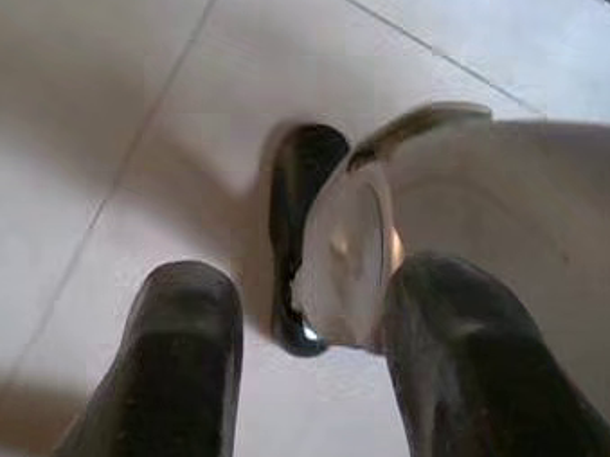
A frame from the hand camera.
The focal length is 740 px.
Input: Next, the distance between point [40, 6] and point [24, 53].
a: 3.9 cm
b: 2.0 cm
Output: a
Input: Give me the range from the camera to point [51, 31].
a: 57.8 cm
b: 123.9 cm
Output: a
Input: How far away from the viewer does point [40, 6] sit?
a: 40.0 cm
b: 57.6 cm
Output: b
